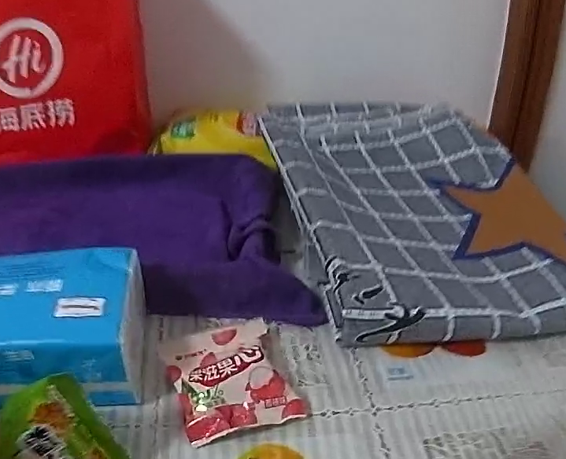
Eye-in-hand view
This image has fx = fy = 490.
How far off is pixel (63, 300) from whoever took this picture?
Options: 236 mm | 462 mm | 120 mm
236 mm
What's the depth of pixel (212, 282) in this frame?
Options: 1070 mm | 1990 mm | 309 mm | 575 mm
309 mm
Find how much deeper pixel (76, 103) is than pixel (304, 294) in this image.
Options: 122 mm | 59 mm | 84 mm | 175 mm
122 mm
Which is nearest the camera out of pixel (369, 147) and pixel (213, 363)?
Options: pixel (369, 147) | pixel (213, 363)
pixel (213, 363)
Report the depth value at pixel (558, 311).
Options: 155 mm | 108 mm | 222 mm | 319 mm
319 mm
